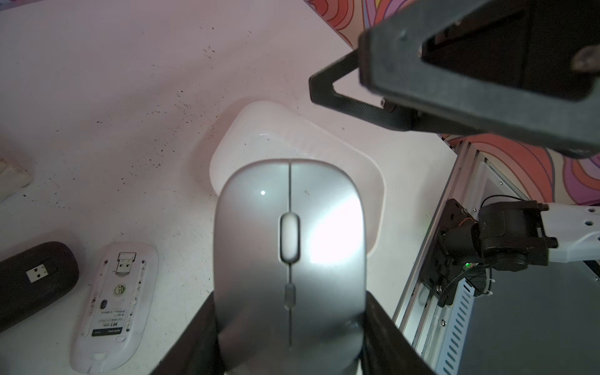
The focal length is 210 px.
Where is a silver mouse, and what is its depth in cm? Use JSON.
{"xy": [290, 250], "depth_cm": 7.4}
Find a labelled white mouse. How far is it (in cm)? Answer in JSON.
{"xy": [117, 307], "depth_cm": 21.2}
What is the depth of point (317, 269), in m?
0.075
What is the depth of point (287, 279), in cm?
7.4
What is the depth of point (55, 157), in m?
0.257
